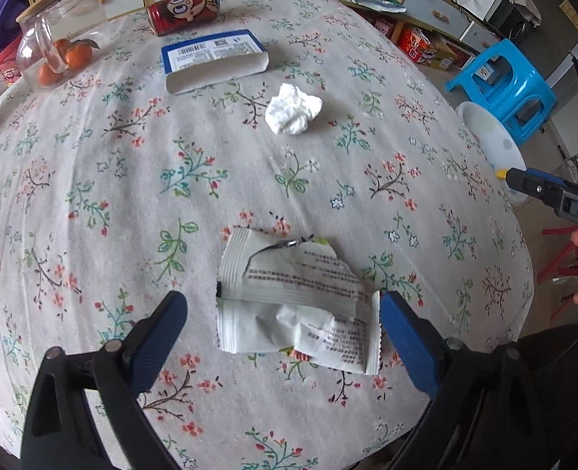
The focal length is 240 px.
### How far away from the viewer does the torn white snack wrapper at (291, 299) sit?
Approximately 11.7cm

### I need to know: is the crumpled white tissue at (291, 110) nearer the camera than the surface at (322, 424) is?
No

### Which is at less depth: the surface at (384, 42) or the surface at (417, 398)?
The surface at (417, 398)

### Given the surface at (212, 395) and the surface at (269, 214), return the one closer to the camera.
The surface at (212, 395)

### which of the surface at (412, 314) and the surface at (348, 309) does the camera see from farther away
The surface at (348, 309)

